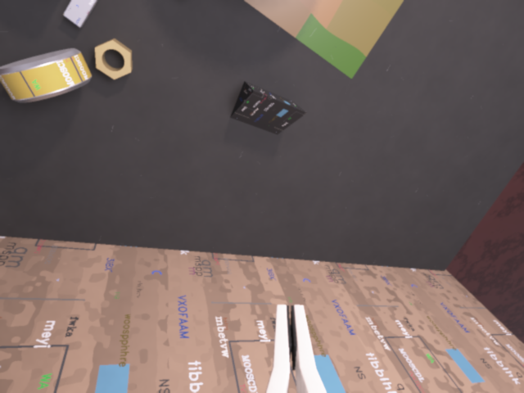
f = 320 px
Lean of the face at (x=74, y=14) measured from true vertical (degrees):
90
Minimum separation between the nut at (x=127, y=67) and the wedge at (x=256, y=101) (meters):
0.142
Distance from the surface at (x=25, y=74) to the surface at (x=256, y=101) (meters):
0.252
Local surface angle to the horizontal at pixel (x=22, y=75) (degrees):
9
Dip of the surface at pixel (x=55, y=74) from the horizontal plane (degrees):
28
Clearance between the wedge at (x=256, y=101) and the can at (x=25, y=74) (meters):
0.182
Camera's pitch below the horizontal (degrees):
56
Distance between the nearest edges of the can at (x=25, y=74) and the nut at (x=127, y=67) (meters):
0.010
